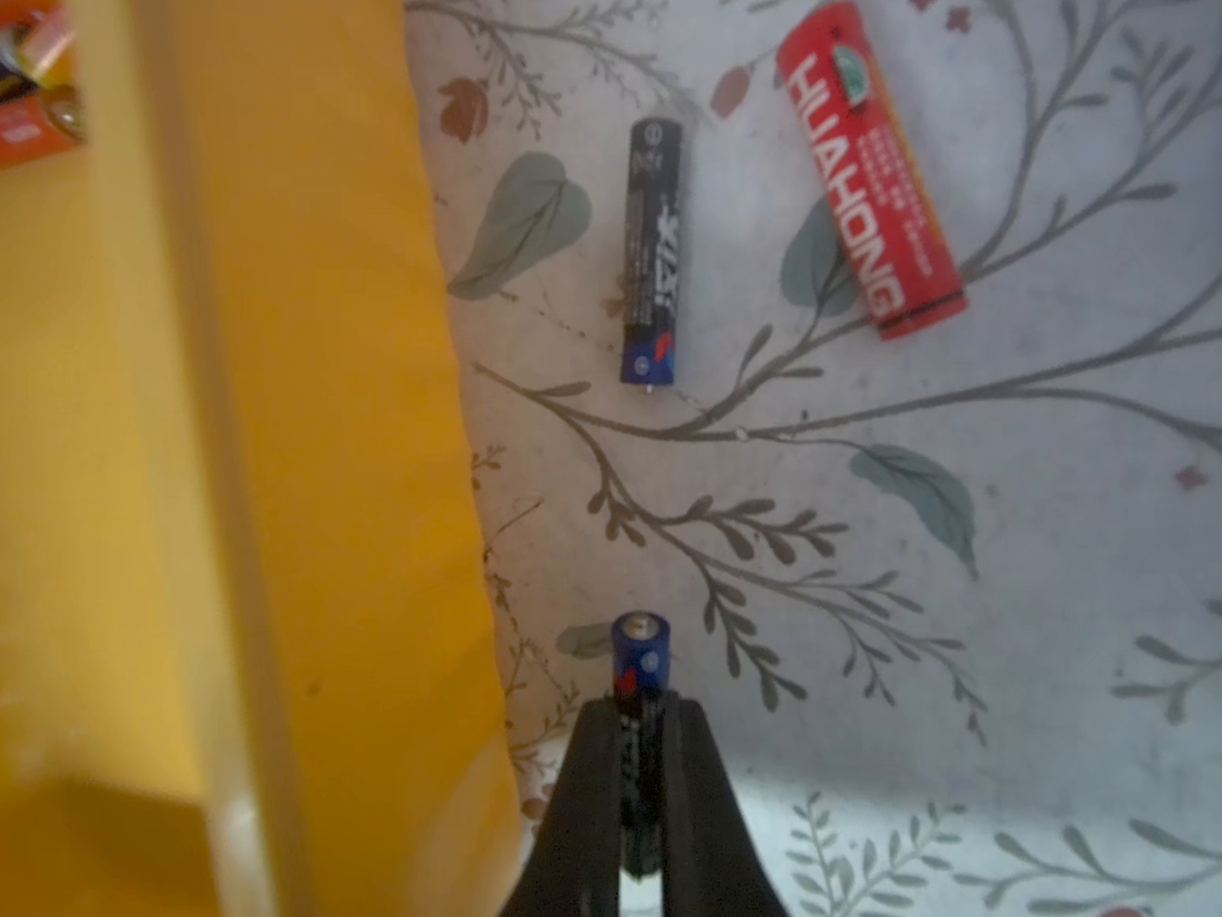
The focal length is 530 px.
true length of the red battery at (x=870, y=174): 0.047 metres
lens-to-red battery at (x=870, y=174) distance: 0.080 metres
